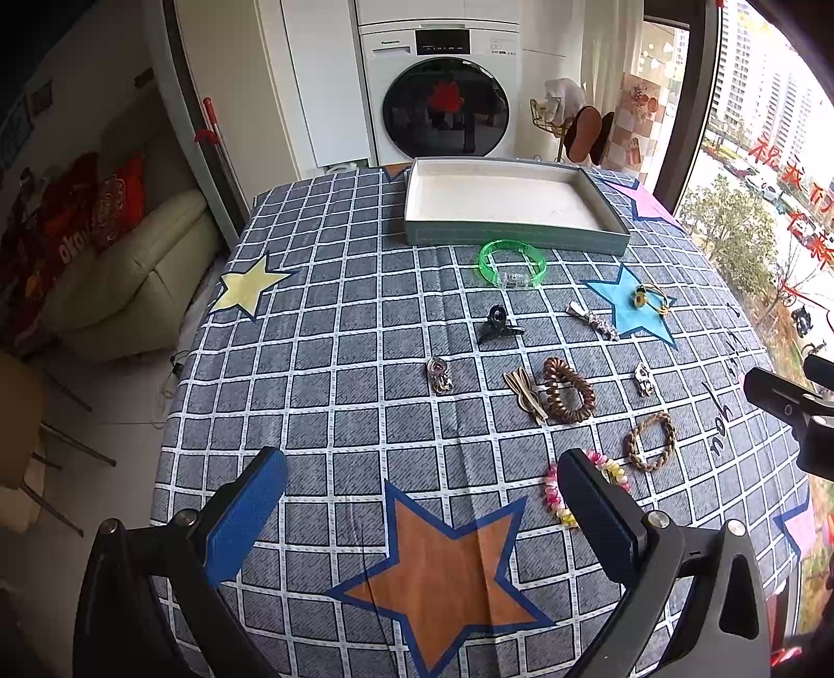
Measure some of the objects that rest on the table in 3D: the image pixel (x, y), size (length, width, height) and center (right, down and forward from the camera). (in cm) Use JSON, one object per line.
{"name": "brown braided hair tie", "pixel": [556, 370], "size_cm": [5.7, 3.7, 1.9], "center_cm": [12.3, 4.2, 24.4]}
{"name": "black hair claw clip", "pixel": [496, 325], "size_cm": [4.0, 2.5, 1.9], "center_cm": [7.6, -1.4, 28.9]}

